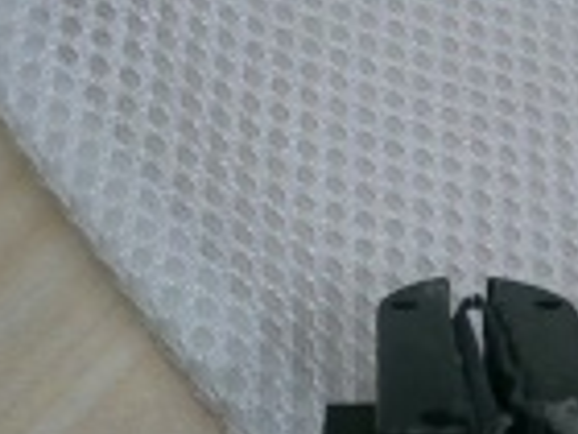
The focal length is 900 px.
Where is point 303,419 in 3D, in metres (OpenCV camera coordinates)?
(0.002, 0.029, 0.126)

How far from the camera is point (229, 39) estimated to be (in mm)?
146

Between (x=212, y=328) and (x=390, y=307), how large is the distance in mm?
42

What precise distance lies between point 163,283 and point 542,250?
5.8 centimetres

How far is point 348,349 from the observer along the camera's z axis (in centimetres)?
12.9

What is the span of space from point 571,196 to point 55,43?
0.275 ft

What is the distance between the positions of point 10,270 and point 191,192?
0.093ft

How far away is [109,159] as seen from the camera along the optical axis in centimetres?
14.0

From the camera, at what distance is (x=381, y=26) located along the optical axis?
0.150m

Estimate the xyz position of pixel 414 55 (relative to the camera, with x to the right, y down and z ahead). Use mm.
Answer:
(21, -26, 149)

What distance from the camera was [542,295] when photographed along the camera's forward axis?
9.4 cm

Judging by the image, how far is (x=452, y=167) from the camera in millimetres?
142

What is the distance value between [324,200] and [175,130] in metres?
0.025

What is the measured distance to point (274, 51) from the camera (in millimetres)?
146

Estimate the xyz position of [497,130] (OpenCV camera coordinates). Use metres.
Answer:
(0.034, -0.014, 0.145)

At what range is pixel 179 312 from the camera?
13.2 centimetres

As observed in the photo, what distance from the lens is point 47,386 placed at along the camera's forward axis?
12.9cm

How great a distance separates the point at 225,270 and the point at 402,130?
0.036 meters
